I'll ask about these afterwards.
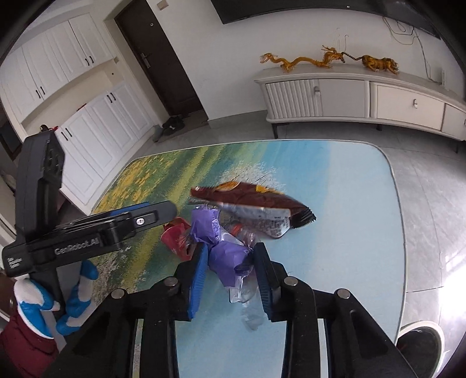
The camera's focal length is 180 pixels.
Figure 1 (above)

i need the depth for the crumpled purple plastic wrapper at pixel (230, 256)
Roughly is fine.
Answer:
11 centimeters
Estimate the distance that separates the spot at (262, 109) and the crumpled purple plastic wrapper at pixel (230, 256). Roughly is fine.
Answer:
136 centimeters
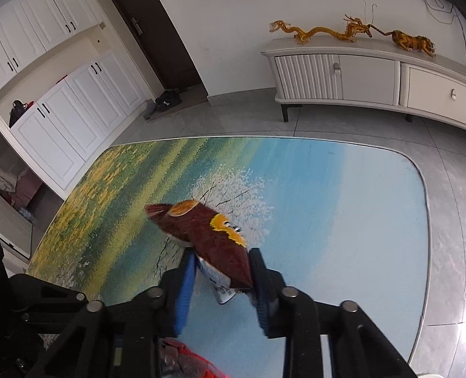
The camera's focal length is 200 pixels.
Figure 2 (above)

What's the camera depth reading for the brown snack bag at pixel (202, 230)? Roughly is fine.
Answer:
12 centimeters
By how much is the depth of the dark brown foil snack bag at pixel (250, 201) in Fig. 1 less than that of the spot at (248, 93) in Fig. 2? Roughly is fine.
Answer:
114 centimeters
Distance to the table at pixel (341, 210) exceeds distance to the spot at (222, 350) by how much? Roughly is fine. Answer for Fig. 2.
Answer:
4 centimeters
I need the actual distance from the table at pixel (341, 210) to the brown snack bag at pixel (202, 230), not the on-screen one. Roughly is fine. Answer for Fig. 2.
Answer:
10 centimeters
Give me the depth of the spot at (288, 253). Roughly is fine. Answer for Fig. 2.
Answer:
13 centimeters
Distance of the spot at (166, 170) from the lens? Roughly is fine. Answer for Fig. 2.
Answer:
25 centimeters
